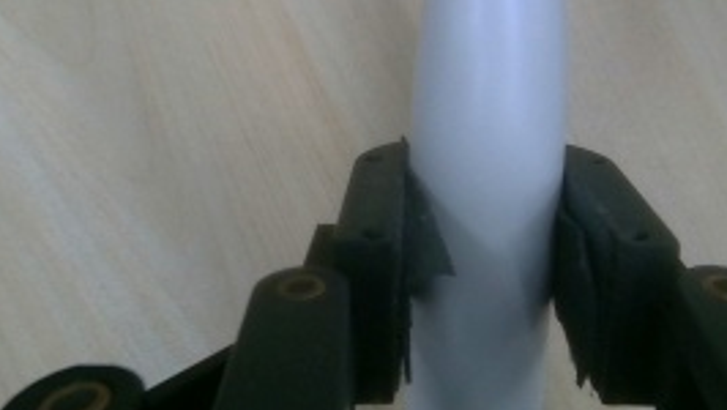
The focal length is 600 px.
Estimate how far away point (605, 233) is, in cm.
7.6
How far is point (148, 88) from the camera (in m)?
0.143
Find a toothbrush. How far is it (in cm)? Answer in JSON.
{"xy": [485, 138], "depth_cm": 8.3}
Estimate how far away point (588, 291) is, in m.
0.078
